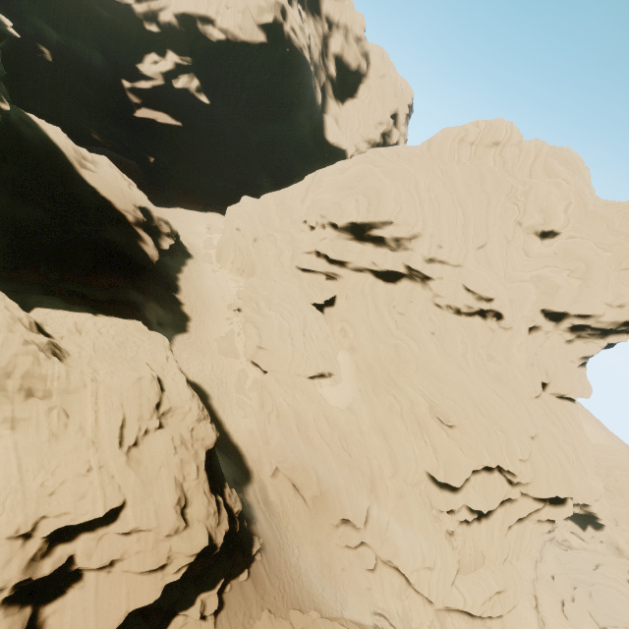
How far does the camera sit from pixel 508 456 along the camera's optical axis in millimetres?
29469

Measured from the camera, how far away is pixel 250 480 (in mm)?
24219

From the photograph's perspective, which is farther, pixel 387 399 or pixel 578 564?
pixel 578 564

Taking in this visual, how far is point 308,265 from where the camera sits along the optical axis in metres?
39.2

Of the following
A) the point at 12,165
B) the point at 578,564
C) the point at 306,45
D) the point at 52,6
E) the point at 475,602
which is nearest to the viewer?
the point at 12,165

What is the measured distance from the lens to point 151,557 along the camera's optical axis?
43.9 feet

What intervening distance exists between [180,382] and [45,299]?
31.9 feet

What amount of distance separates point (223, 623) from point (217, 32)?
6866 cm

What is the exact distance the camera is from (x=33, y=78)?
130 feet

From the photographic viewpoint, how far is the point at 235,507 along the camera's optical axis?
774 inches

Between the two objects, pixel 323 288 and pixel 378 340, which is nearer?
pixel 378 340

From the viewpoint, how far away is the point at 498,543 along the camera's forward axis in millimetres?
31062

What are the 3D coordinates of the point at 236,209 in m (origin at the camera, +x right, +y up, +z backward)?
(-11.72, 15.70, -47.19)

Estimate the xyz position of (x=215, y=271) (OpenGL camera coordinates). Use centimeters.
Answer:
(-1297, 562, -4131)

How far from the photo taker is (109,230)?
27.6m

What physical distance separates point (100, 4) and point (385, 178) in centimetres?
4716

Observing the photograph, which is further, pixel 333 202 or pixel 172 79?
pixel 172 79

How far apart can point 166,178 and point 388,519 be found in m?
63.0

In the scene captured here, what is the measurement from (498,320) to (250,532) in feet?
104

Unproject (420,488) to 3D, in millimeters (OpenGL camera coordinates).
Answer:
(9747, -16095, -29016)

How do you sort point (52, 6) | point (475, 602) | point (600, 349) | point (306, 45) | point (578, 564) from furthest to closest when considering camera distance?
point (306, 45) > point (578, 564) > point (52, 6) > point (600, 349) > point (475, 602)

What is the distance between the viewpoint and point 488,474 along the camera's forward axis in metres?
29.6

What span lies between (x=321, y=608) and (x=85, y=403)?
67.9 ft
